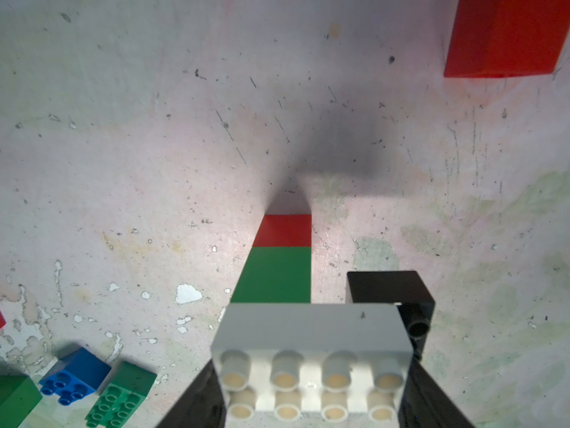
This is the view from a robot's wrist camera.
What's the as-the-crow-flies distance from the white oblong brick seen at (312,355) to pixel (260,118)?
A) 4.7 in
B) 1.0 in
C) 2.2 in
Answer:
A
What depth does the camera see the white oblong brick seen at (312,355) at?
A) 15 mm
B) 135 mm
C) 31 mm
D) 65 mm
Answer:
D
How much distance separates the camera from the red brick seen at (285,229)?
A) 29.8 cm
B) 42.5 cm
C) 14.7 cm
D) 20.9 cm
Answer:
C
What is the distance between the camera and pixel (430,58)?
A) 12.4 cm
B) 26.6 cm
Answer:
A
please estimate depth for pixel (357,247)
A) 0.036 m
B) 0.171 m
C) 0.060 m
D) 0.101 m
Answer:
B
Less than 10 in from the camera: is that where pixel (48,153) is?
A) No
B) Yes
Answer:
B
